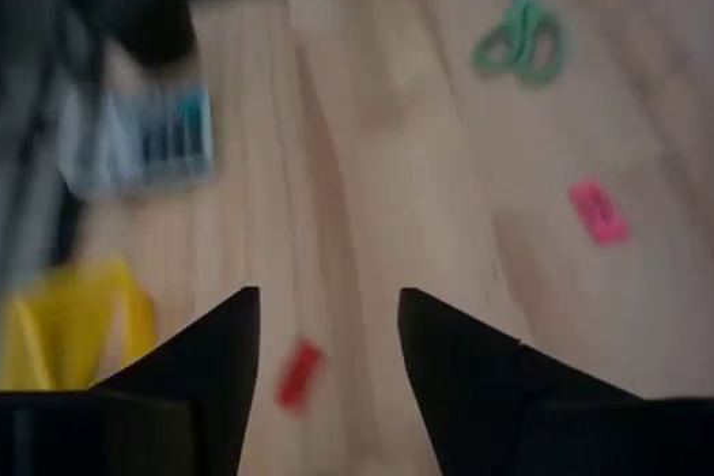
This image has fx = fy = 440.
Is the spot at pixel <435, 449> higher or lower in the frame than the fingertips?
lower
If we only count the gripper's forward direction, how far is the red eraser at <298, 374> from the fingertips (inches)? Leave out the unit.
7.1
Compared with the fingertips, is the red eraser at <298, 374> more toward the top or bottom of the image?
bottom
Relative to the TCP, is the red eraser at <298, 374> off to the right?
no
